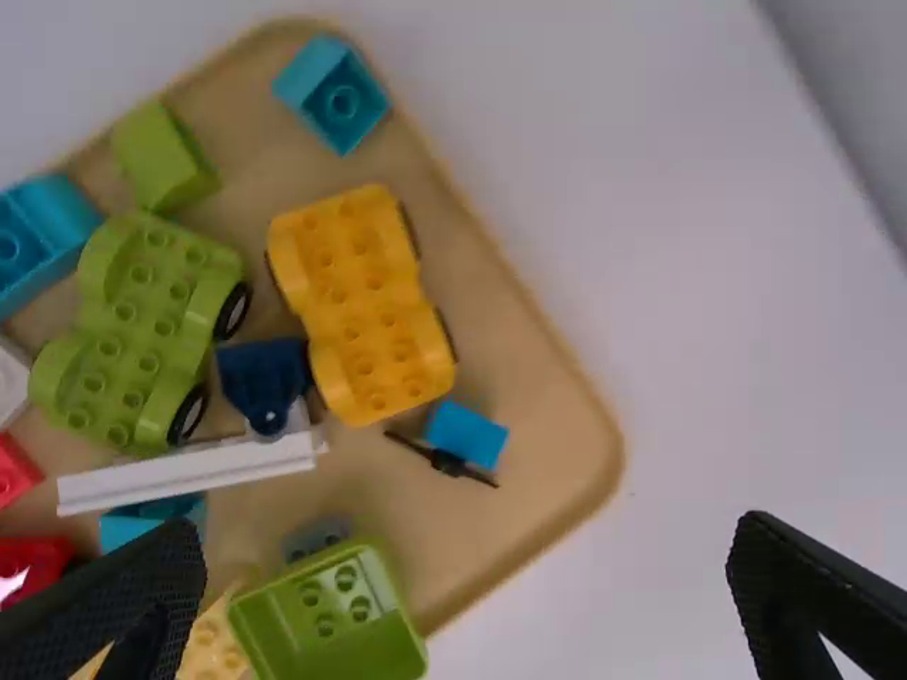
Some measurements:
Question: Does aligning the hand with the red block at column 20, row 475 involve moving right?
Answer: nope

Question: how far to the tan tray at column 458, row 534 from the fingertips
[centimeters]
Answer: Approximately 19.3 cm.

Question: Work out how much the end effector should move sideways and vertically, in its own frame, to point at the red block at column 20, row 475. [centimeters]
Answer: Left by 19.5 cm, down by 8.4 cm.

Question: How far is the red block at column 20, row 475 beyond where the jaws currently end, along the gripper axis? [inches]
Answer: Approximately 4.7 in.

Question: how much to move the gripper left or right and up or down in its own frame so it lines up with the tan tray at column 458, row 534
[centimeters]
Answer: Left by 0.4 cm, down by 13.5 cm.

